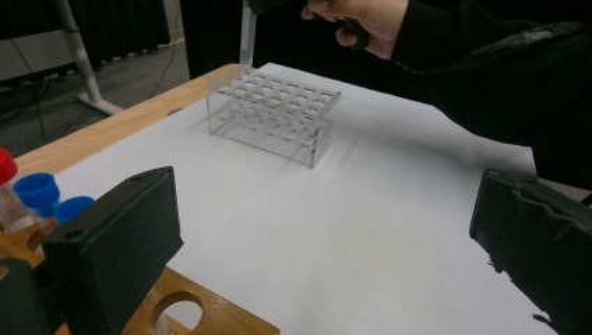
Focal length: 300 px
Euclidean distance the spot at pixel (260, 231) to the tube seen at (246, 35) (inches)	8.9
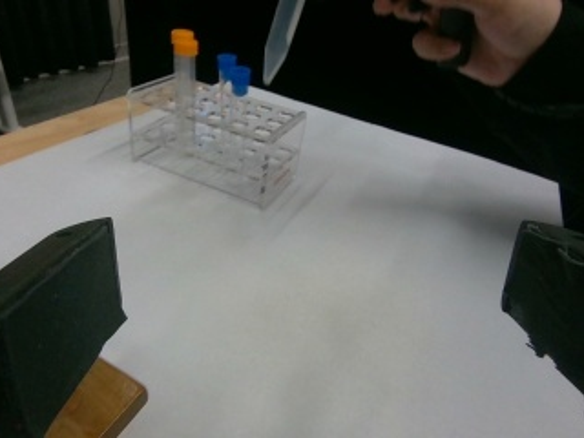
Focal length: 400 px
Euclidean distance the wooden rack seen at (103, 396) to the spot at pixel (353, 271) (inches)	8.9
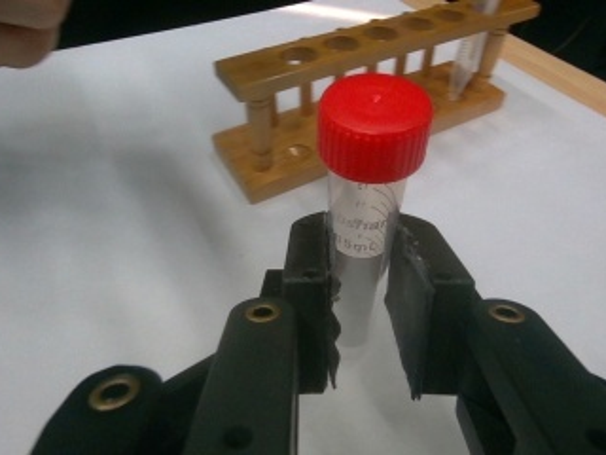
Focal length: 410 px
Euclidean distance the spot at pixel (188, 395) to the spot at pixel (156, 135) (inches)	11.8
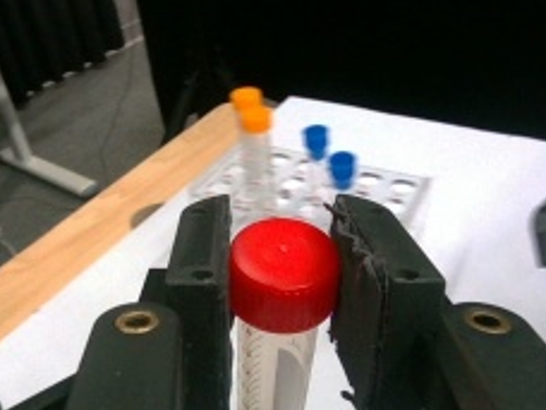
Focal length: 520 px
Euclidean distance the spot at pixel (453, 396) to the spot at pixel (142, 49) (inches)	110.7
